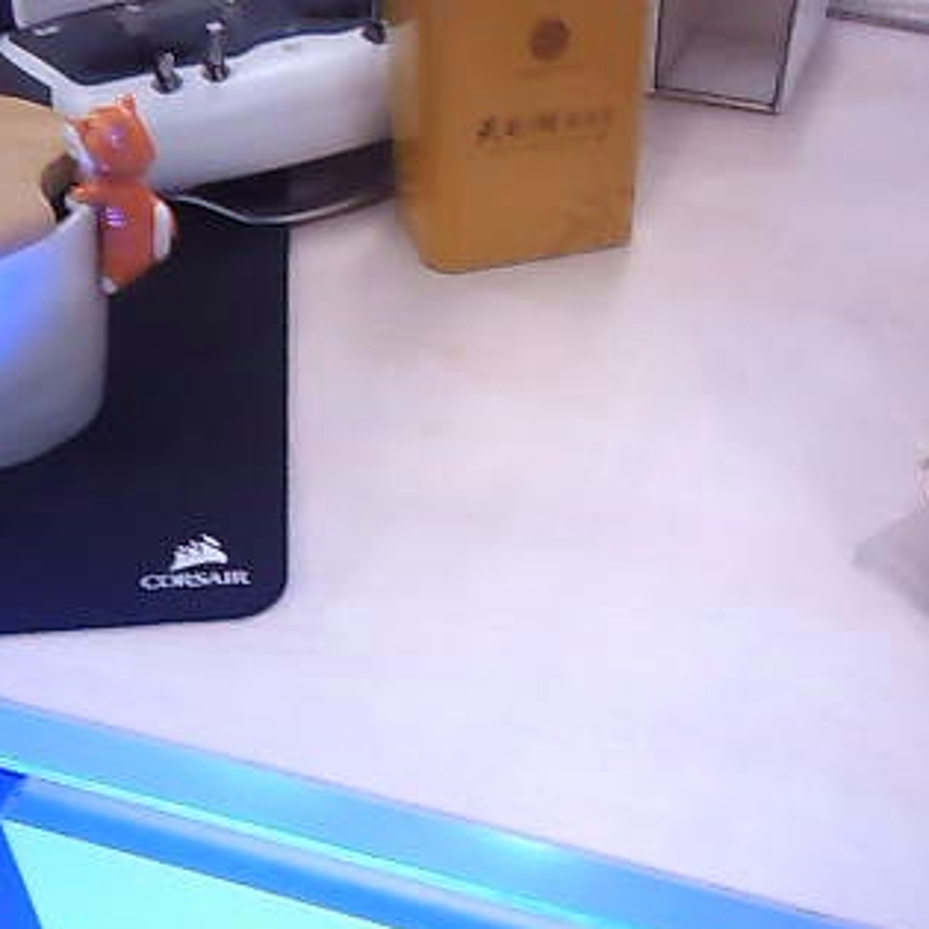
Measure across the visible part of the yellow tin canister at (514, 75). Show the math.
Real size ~ 8.9 cm
Endpoints: (393, 75), (647, 75)
Apparent size = 647 - 393 = 254 px
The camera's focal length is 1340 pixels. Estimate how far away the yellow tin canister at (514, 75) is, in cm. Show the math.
Distance = focal length * real size / apparent size = 1340 * 8.9 / 254 = 47.0 cm
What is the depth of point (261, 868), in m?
0.362
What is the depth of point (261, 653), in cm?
35.7
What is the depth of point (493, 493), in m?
0.406
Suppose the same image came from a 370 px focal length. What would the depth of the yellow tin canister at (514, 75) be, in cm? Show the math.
Distance = focal length * real size / apparent size = 370 * 8.9 / 254 = 13.0 cm
